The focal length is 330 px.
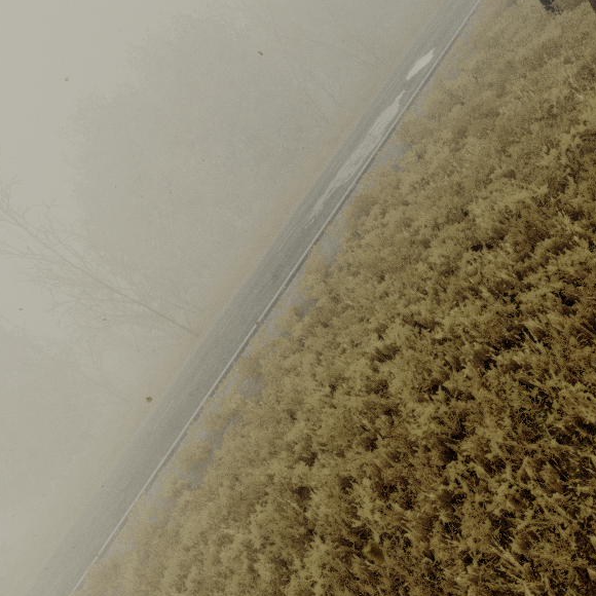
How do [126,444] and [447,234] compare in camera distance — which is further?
[126,444]

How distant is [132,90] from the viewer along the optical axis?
29.3 m

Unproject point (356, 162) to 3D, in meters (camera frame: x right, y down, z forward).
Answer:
(2.54, -5.98, 14.36)

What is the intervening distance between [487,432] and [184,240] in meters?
34.3

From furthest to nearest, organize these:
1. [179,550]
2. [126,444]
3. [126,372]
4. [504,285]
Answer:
[126,372] > [126,444] > [179,550] > [504,285]

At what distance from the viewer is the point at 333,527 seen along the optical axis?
171 inches

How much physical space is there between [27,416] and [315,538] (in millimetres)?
32278

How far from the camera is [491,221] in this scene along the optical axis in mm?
5380

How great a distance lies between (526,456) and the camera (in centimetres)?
335

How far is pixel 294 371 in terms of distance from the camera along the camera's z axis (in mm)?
7846

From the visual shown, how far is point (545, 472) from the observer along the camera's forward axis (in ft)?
9.92

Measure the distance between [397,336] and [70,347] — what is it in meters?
28.7

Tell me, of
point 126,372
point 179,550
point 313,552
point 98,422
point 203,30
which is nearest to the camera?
point 313,552

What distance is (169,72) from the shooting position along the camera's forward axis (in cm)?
2794

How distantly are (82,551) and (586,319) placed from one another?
1710cm

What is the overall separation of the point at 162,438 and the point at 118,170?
86.2 feet

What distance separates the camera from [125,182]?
96.0 feet

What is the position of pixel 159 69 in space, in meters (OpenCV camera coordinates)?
(-11.63, -19.26, 26.63)

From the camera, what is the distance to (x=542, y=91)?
6245 millimetres

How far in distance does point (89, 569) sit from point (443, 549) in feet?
42.2

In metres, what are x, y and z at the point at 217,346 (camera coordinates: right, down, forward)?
(-3.57, 2.12, 14.50)

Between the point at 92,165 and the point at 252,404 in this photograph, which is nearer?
the point at 252,404
